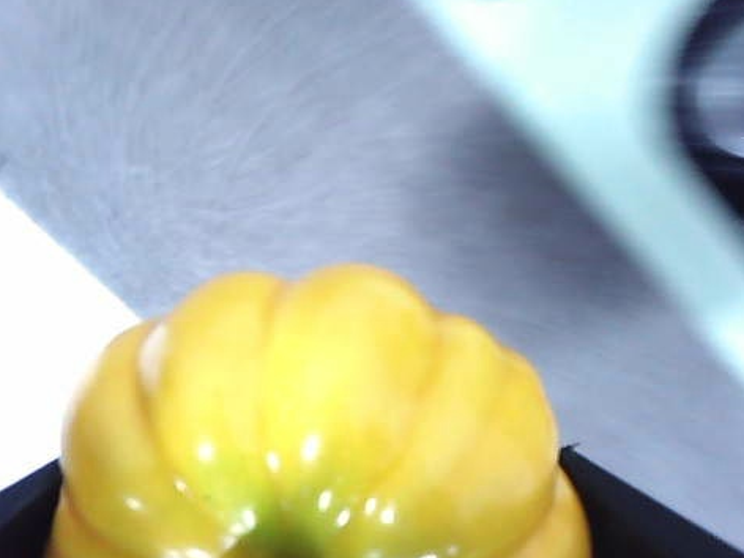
Report fingertip-to-pumpkin seen at <316, 475> range.
[A] 2.9 in [B] 1.4 in
[B] 1.4 in

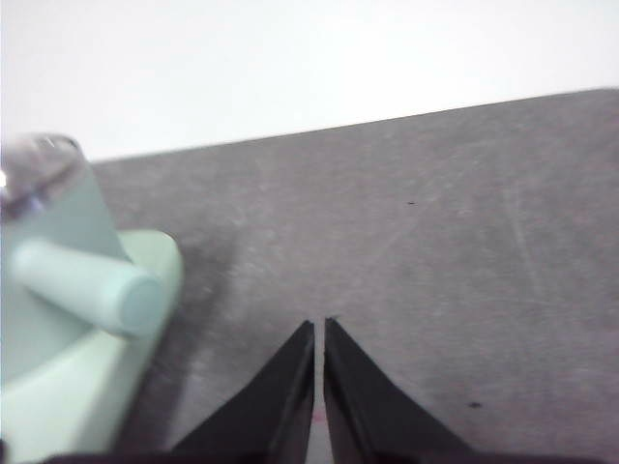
Report fingertip-to-steamer seen at <48, 233> range.
[A] 7.2 in [B] 0.9 in [C] 1.7 in [D] 3.6 in
[A] 7.2 in

